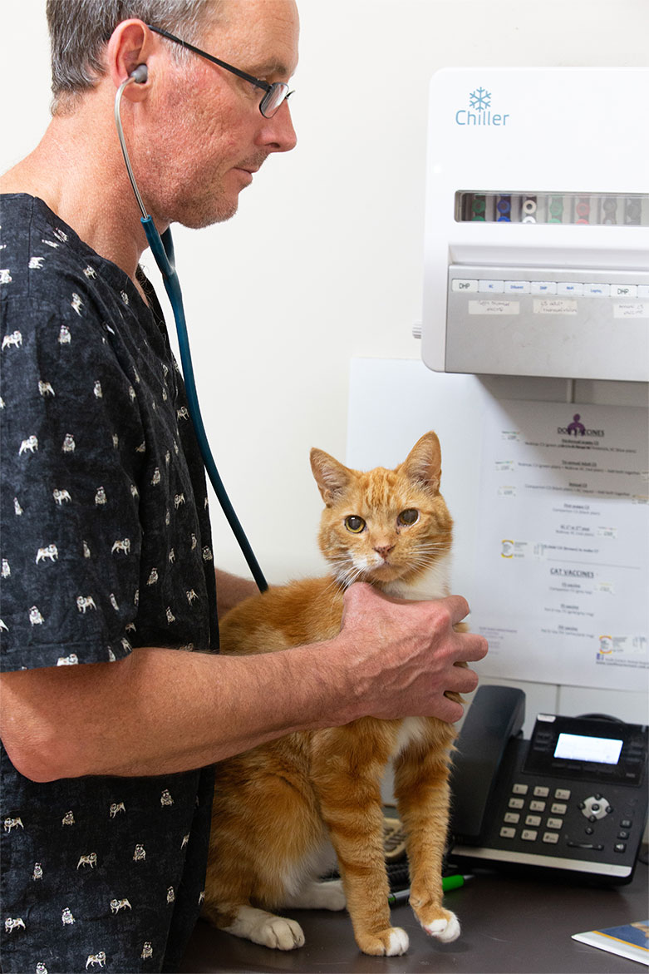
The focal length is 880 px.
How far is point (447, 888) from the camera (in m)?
1.227
